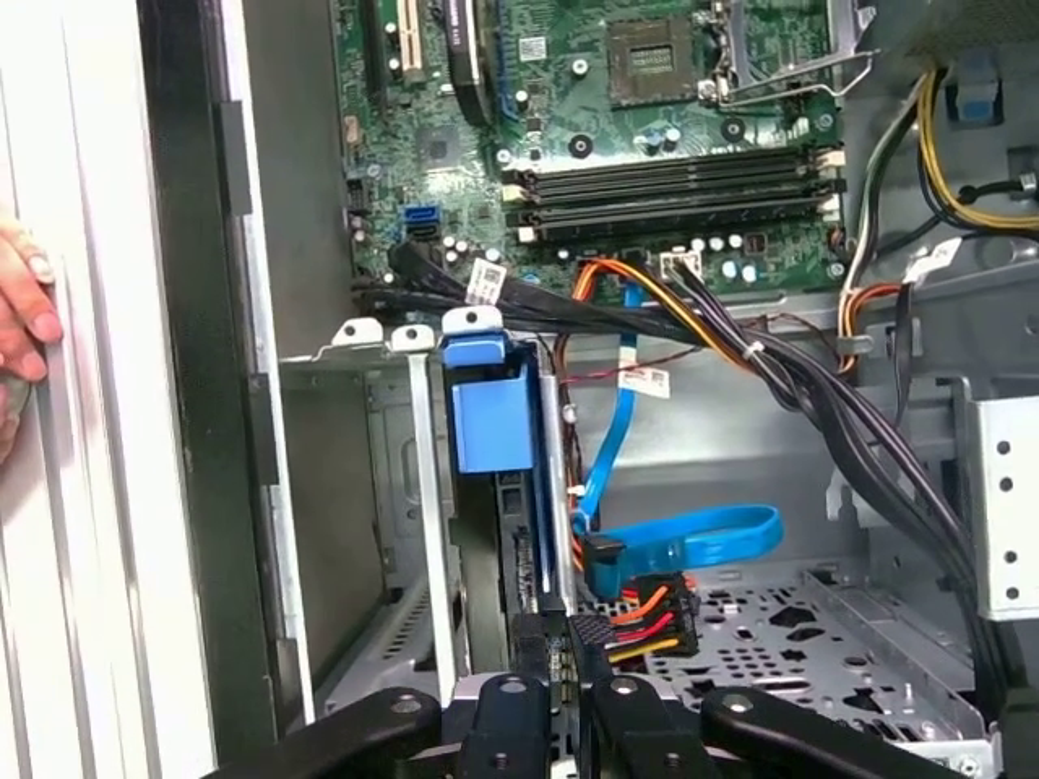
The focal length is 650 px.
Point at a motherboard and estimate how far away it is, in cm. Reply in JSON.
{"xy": [531, 137], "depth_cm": 32.2}
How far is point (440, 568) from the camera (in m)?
0.193
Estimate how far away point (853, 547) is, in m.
0.334
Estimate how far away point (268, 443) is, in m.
0.182
